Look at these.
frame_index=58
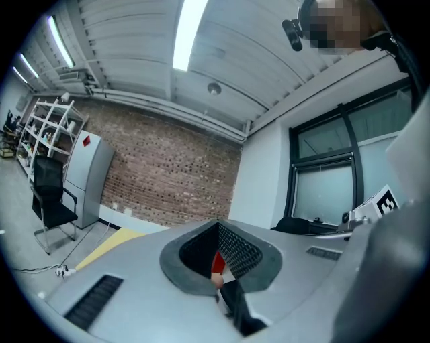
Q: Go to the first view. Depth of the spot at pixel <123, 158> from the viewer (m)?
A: It's 1.51 metres away.
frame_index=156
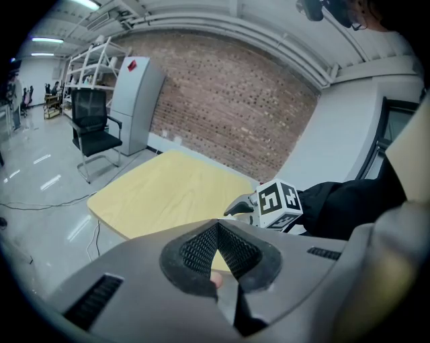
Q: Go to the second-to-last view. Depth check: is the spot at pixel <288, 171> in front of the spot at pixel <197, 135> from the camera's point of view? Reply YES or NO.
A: YES
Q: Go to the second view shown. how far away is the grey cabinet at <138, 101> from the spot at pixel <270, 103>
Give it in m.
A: I get 1.97 metres.
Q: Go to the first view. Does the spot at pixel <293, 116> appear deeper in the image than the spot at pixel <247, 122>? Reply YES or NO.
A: NO
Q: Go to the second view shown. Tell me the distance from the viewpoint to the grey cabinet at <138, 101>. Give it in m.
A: Maybe 1.02 metres.
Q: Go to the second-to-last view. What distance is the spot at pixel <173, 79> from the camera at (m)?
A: The spot at pixel <173, 79> sits about 1.26 metres away.
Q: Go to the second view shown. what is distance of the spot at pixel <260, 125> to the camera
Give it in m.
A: Roughly 1.50 metres from the viewpoint.
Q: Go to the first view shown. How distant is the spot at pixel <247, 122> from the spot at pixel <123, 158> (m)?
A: Straight line: 2.61 metres.
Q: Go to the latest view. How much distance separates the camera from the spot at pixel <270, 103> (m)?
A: 1.33 metres from the camera.
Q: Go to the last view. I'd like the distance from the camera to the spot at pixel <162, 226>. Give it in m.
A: Approximately 0.22 metres.
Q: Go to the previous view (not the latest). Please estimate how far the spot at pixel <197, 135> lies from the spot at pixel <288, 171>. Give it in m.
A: About 1.83 metres.
